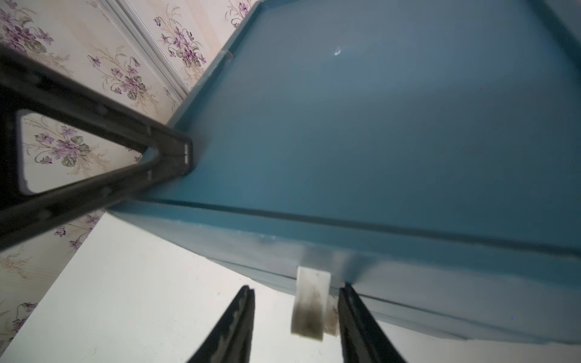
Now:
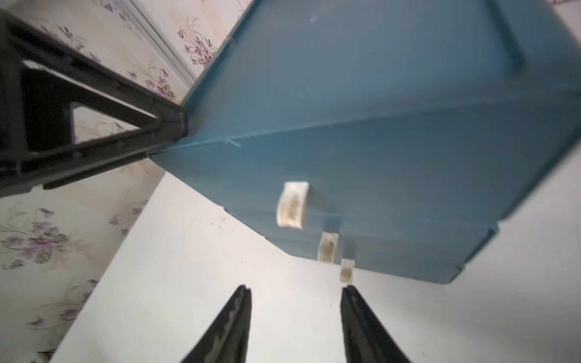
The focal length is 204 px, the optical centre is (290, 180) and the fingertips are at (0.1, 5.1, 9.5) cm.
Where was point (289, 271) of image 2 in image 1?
[273, 306]
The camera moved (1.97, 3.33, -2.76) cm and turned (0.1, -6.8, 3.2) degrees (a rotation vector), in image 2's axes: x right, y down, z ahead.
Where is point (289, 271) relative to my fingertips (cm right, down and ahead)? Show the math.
In image 1: (273, 306)
Lens distortion: small
With the camera's turn undone = (273, 306) rotated by (-0.1, 6.8, -3.2) degrees = (304, 306)
Shift in y = 306 - 271 = 35 px
Pixels from centre = 306 - 180 = 126 px
Depth = (focal length · move down - pixels from centre · move ahead) / shift = (204 · 3.33 - 126 · (-2.76)) / 35 = (679.32 - (-347.76)) / 35 = 1027.08 / 35 = 29.3 cm
Right of the camera ≈ -0.1 cm
Down from the camera ≈ 12.3 cm
Offset = (right, down, depth) - fingertips = (-0.1, 12.3, 29.3) - (0.1, 5.1, 9.5) = (-0.2, 7.2, 19.8) cm
Between the fingers? no
